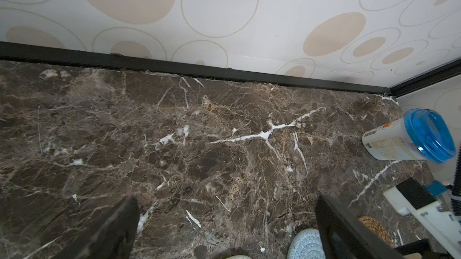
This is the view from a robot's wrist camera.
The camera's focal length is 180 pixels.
How much should the claw move across and up or down to aim at the blue-grey coaster at (305, 252) in cm?

right: 11.2 centimeters, then down: 20.5 centimeters

From the wrist camera view, how far is the blue lid at (425, 124) from the fingertips in cm?

about 40.6 centimeters

Looking down the gripper's axis, how far ahead of the tips is the blue-grey coaster at (305, 252) in cm?

about 7.6 centimeters

